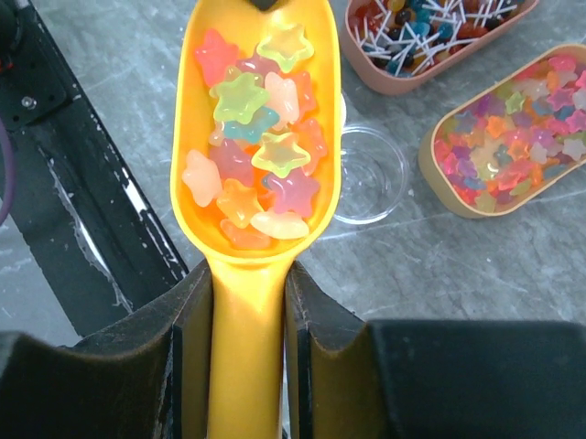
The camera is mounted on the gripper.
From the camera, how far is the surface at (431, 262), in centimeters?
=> approximately 39.1 cm
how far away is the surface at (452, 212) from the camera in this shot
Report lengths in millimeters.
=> approximately 397 mm
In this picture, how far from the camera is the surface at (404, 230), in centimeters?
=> approximately 39.3 cm
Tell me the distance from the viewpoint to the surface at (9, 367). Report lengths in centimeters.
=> approximately 3.3 cm
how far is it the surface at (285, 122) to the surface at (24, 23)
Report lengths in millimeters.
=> approximately 393 mm
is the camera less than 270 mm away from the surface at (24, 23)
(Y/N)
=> N
